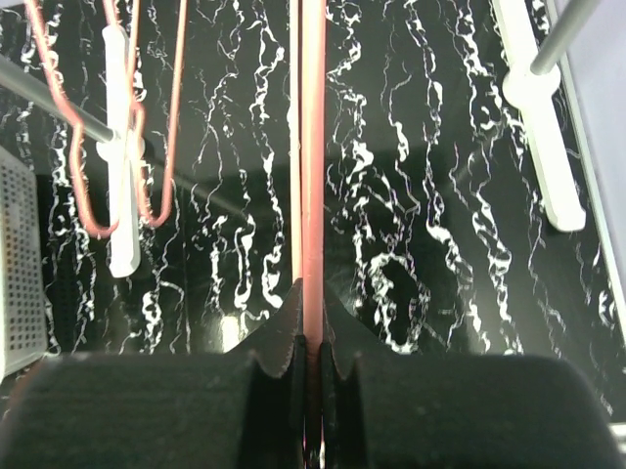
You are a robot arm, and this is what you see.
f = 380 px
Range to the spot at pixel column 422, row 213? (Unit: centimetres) 48 cm
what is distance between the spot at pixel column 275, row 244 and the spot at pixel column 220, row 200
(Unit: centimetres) 10 cm
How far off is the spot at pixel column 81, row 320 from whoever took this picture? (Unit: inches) 21 in
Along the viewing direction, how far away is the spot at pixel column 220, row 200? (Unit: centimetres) 52 cm
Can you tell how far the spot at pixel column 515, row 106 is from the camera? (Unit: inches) 19 in
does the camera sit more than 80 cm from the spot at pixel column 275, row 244 nope
